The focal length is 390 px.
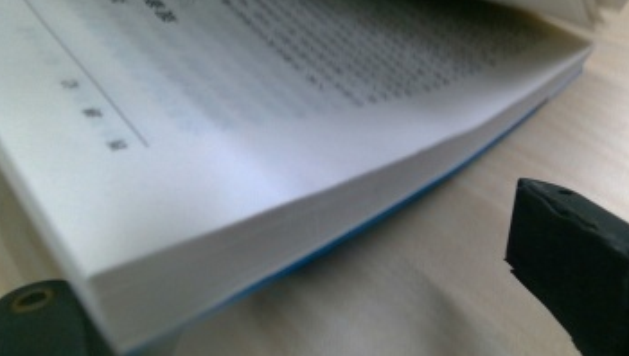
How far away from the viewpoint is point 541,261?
79 mm

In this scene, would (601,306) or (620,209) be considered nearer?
(601,306)

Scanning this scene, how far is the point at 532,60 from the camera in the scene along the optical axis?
17.7cm

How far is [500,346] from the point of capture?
0.112 meters

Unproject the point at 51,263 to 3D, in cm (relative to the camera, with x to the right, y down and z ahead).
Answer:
(-8.1, 2.6, 12.2)

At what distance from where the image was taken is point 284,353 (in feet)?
0.357

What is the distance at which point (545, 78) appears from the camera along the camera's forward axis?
169 millimetres

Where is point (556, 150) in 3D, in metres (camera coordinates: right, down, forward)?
(0.103, -0.012, 0.163)

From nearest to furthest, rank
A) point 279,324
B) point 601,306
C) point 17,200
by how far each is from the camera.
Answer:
point 601,306 < point 279,324 < point 17,200

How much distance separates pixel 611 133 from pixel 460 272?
11.0 cm

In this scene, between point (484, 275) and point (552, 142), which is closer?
point (484, 275)

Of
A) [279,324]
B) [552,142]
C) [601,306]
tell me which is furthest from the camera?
[552,142]

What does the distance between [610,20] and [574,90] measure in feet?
0.298

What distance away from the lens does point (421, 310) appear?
4.64 inches

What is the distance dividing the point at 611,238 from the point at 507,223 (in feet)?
0.253

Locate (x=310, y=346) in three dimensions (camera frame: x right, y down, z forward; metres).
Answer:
(-0.001, 0.047, 0.110)

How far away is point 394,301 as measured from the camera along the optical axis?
0.119m

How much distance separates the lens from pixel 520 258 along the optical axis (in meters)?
0.085

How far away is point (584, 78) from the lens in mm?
196

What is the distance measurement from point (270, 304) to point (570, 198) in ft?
0.273

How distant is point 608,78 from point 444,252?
15.0 centimetres

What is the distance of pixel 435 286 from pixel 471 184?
0.047 meters

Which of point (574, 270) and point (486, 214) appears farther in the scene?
point (486, 214)
